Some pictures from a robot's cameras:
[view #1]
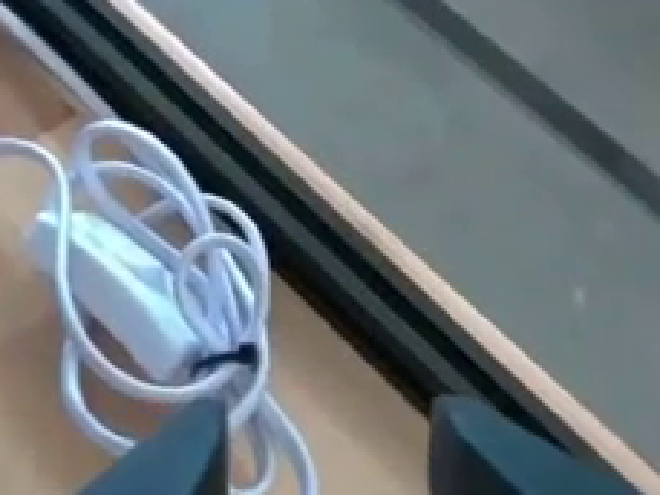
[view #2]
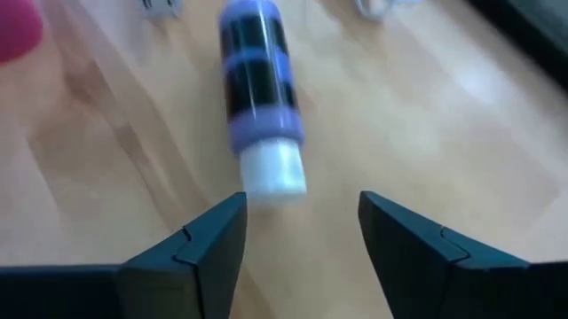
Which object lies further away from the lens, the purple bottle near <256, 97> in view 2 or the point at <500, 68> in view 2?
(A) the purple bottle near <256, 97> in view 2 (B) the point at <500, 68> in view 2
B

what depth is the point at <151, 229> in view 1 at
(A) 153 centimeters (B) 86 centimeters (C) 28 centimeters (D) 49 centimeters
C

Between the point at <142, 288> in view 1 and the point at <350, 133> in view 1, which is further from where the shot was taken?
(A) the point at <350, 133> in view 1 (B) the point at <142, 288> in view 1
A

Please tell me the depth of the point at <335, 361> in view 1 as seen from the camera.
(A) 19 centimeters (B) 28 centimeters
B

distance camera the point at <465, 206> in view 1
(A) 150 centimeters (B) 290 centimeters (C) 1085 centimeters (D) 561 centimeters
A

